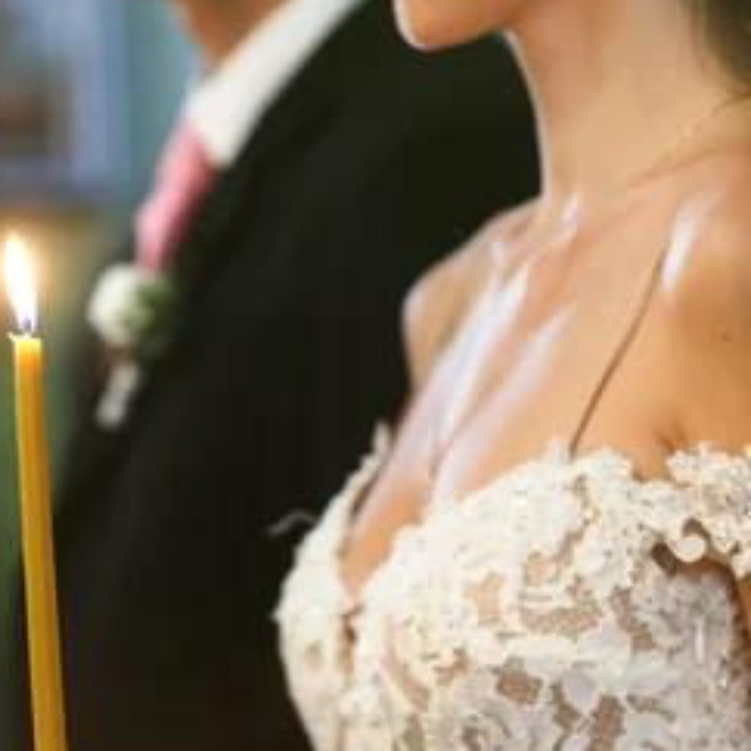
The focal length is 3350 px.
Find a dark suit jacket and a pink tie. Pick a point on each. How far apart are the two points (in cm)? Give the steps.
Dark suit jacket: pixel (228, 557), depth ≈ 162.1 cm
Pink tie: pixel (172, 197), depth ≈ 172.4 cm
Gap across the image ≈ 19.7 cm
Depth gap = 172.4 - 162.1 = 10.3 cm
Distance = √(gap across the image² + depth gap²) = √(19.7² + 10.3²) = 22.2 cm
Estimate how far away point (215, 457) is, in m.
1.622
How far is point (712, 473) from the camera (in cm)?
125.2
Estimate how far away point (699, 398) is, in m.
1.264
